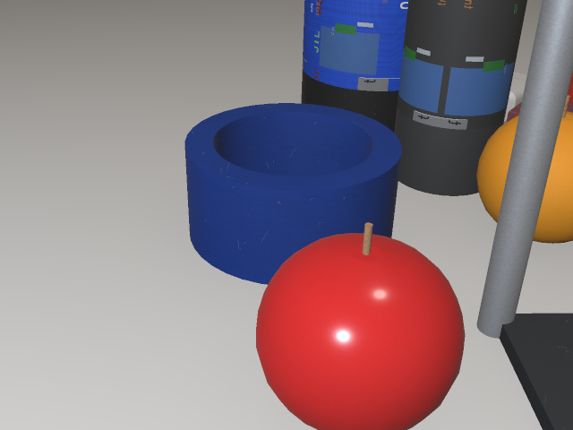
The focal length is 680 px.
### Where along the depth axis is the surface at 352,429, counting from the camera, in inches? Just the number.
8.1

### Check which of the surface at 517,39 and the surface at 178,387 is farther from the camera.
surface at 517,39

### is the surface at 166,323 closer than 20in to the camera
yes

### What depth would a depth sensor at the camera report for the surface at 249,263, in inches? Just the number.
11.9

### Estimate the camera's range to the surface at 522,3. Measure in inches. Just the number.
13.4

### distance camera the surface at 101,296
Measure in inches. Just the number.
11.6

